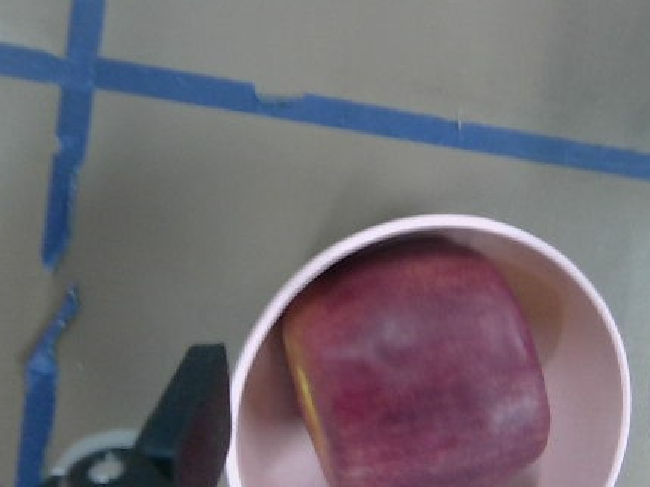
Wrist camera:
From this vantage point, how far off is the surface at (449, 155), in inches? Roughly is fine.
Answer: 10
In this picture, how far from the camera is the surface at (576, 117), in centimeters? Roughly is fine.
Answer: 25
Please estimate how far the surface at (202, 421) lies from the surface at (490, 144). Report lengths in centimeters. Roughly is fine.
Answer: 16
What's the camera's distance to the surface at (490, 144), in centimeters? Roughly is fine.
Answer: 25
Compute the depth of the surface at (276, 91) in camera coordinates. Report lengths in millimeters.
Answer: 236
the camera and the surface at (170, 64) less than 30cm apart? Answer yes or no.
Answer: Yes
